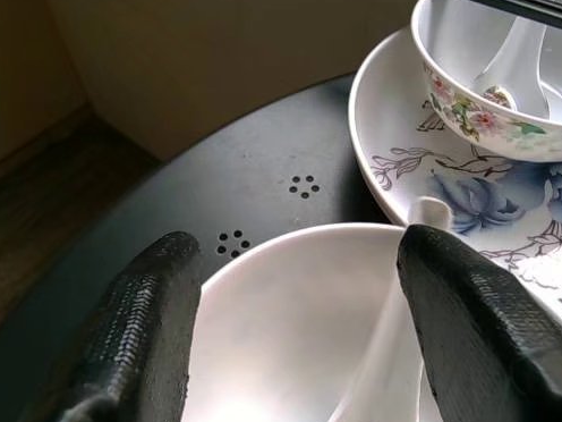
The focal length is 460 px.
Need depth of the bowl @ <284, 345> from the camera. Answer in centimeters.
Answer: 16.5 centimeters
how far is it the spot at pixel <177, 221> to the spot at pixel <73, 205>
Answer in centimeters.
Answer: 89.1 centimeters
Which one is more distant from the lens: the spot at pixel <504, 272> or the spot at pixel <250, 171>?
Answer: the spot at pixel <250, 171>
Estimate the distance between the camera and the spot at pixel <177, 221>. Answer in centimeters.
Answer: 22.8 centimeters
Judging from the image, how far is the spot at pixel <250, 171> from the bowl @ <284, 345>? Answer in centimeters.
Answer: 11.0 centimeters
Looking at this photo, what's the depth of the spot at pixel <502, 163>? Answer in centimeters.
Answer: 24.3 centimeters
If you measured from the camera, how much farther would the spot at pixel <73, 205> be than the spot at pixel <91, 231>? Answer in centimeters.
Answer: 79.0 centimeters
